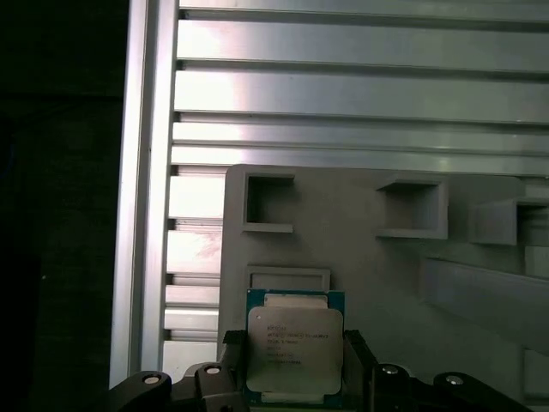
Input: Tell me if the spot at (93, 281) is farther away than the grey fixture at (369, 257).
Output: yes
Input: If I drew a straight line from the grey fixture at (369, 257) to the spot at (87, 304), how long would it be in inches? Digits only.
Output: 43
Input: Hey, which is nearer the camera, the shallow square pocket at (286, 280) or the cpu at (294, 340)?
Output: cpu
Input: What is the direct line distance between the cpu at (294, 340) and the spot at (321, 29) in inches? Digits only.
Output: 9
Input: Along the viewing direction, how far away is the spot at (141, 140) in inches? Digits only.
Output: 10
